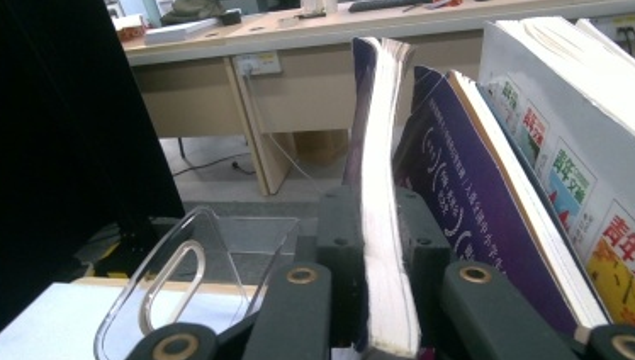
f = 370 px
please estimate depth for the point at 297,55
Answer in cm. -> Around 142.4 cm.
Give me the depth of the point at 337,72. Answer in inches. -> Around 56.2 in.
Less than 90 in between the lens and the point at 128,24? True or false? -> True.
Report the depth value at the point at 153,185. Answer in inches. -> Around 58.0 in.
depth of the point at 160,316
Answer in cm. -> Around 39.6 cm.
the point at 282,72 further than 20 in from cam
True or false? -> True.
